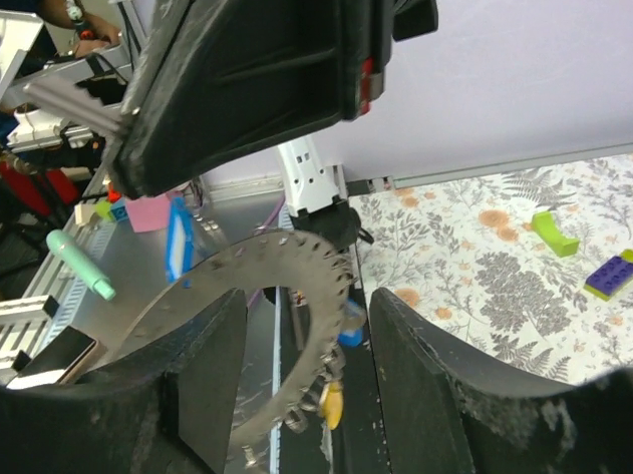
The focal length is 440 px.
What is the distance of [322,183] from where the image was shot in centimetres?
53.6

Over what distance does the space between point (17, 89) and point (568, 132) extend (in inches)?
38.21

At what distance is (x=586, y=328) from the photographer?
535 millimetres

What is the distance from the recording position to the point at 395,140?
33.81 inches

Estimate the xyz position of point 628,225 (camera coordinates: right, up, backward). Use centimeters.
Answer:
(46.4, 1.6, -64.6)

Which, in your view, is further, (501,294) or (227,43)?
(501,294)

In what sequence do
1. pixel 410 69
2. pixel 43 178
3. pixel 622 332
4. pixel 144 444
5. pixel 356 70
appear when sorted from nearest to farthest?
pixel 144 444
pixel 356 70
pixel 622 332
pixel 410 69
pixel 43 178

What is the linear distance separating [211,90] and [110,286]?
66.6cm

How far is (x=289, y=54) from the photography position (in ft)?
0.466

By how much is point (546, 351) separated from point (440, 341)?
506 millimetres

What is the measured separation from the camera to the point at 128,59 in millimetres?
710

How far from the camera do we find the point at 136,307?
27.01 inches

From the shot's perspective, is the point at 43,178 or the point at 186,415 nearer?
the point at 186,415

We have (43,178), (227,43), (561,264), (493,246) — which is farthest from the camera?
(43,178)

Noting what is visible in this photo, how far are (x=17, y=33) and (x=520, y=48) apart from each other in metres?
0.746

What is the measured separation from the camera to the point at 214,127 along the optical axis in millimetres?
128

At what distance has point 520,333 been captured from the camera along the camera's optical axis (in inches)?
21.44

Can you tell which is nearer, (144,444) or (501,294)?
(144,444)

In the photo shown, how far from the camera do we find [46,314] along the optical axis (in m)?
0.690

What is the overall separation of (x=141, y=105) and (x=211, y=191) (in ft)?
2.631

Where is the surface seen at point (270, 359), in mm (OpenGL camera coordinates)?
(-61, -162, -570)

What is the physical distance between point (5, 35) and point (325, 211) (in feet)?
1.442

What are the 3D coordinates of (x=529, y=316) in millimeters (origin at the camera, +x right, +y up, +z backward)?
(274, -103, -560)
